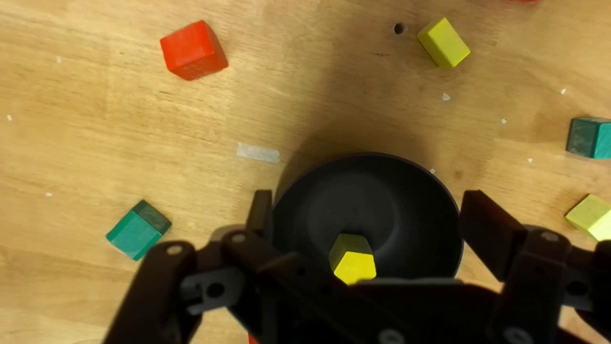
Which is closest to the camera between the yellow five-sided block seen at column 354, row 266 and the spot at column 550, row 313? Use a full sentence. Of the yellow five-sided block seen at column 354, row 266 and the spot at column 550, row 313, the one in front from the camera's view is the spot at column 550, row 313.
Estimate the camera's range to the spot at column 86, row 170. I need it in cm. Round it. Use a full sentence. From where the picture was taken, the spot at column 86, row 170 is about 34 cm away.
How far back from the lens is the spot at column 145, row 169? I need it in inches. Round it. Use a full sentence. In this image, the depth of the spot at column 145, row 169 is roughly 13 in.
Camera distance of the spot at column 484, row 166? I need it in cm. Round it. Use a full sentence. In this image, the depth of the spot at column 484, row 166 is roughly 35 cm.
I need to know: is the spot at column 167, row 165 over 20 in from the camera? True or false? false
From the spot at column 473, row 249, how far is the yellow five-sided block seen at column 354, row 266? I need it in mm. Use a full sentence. The Euclidean distance from the spot at column 473, row 249 to the yellow five-sided block seen at column 354, row 266 measures 185 mm.
